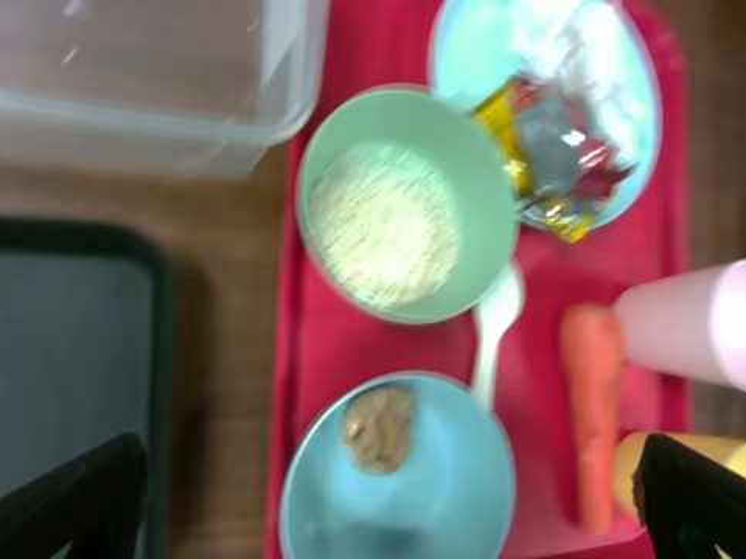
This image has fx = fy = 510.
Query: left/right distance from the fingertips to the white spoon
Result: right 0.063 meters
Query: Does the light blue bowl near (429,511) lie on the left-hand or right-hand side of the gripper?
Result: right
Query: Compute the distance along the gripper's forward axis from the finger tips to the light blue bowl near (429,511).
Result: about 0.129 meters
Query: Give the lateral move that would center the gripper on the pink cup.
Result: right 0.173 meters
